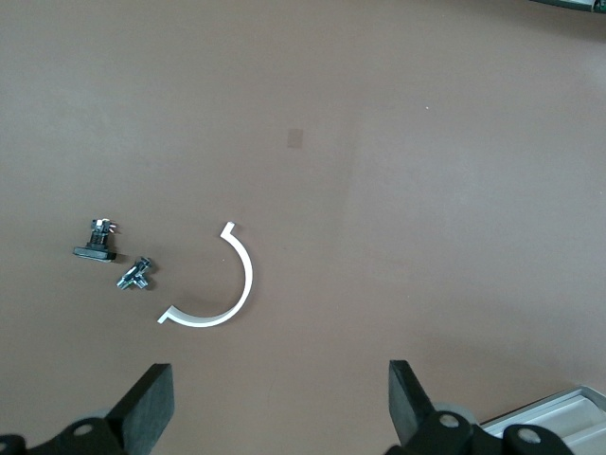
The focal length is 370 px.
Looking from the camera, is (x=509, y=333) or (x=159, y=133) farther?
(x=509, y=333)

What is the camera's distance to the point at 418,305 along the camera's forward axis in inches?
23.73

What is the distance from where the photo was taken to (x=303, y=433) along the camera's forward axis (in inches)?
24.24

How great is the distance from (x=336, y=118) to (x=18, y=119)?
19.25 inches

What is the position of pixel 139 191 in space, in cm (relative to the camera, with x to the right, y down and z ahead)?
(-26.1, -6.2, 57.3)

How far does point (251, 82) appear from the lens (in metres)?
0.564

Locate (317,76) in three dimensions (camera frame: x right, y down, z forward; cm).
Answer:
(1.8, -24.0, 56.6)

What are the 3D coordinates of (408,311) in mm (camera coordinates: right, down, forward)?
(169, 131, 603)

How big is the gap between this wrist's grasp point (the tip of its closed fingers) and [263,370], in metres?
0.474

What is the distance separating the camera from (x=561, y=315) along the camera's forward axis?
611mm

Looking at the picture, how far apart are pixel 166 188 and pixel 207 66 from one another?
197mm

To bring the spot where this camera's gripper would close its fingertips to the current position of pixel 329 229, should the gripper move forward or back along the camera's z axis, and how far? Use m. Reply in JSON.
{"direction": "forward", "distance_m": 0.423}

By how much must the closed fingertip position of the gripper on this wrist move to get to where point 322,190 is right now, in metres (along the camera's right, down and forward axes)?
(0.036, -0.128, 0.417)

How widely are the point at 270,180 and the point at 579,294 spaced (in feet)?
1.794

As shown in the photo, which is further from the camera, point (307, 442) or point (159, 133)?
point (307, 442)

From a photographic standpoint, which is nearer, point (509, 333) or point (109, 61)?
point (109, 61)

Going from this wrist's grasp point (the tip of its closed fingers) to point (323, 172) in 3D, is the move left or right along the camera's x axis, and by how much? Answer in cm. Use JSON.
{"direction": "right", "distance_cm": 3.8}

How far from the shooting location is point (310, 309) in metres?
0.598

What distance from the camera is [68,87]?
0.556 meters

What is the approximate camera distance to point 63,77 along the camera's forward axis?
1.820 feet

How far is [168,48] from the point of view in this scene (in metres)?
0.556

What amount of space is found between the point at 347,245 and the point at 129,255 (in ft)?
1.140

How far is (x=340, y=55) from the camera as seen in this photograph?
1.852ft

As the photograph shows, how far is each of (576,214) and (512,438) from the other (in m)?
0.641

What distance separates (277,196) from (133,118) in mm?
254
